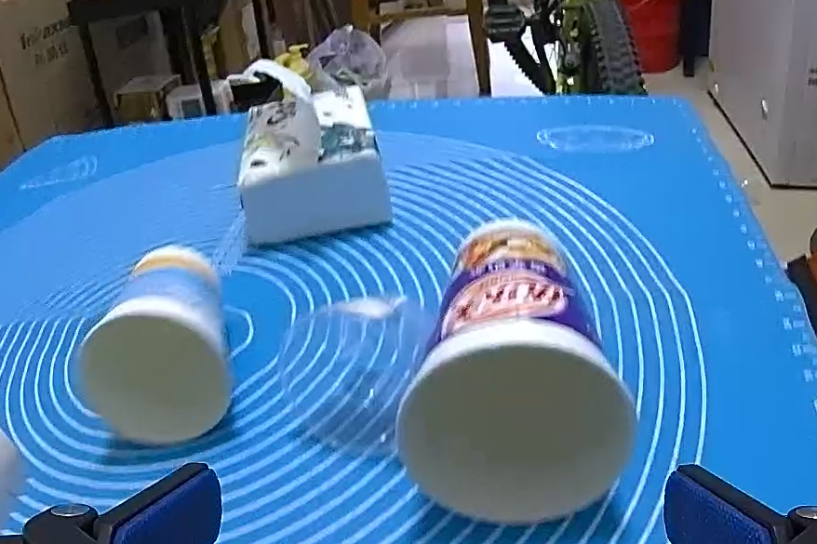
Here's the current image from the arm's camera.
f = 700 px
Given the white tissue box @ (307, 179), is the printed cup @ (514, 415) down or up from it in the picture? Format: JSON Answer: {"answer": "down"}
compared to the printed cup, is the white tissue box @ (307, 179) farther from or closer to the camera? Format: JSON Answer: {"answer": "farther"}
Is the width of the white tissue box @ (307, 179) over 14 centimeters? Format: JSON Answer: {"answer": false}
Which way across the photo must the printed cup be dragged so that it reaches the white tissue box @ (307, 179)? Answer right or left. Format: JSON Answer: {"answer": "left"}
